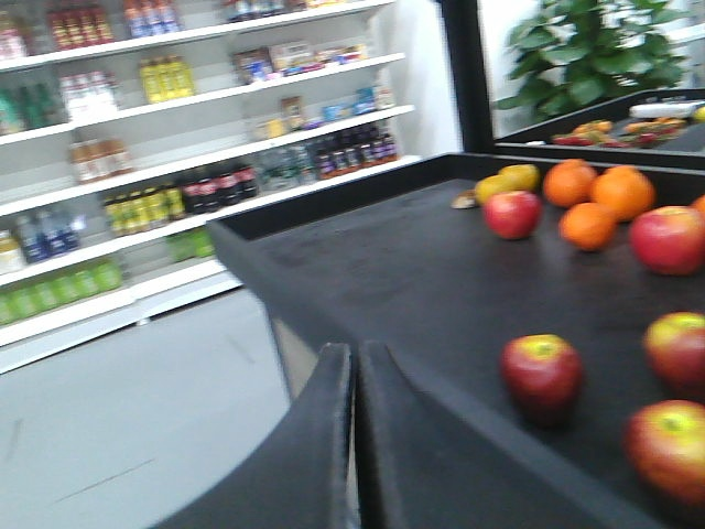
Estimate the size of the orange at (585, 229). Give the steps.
True size ≈ 7.7 cm
Edges: (577, 247), (599, 203)
Size in pixels = √((599 - 577)² + (247 - 203)²) = 49 px
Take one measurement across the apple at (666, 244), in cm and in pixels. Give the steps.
True size ≈ 9.4 cm
Edges: (666, 206), (666, 273)
Size in pixels = 273 - 206 = 67 px
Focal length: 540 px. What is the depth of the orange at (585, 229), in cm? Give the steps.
Depth = focal length × true size / size in pixels = 540 × 7.7 / 49 = 84.9 cm
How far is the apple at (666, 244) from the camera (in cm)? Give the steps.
Depth = focal length × true size / size in pixels = 540 × 9.4 / 67 = 75.8 cm
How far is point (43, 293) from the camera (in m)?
2.697
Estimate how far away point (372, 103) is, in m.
3.289
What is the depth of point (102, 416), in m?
2.002
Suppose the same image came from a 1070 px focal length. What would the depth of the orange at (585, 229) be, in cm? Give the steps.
Depth = focal length × true size / size in pixels = 1070 × 7.7 / 49 = 168.1 cm
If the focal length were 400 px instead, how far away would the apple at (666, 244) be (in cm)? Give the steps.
Depth = focal length × true size / size in pixels = 400 × 9.4 / 67 = 56.1 cm
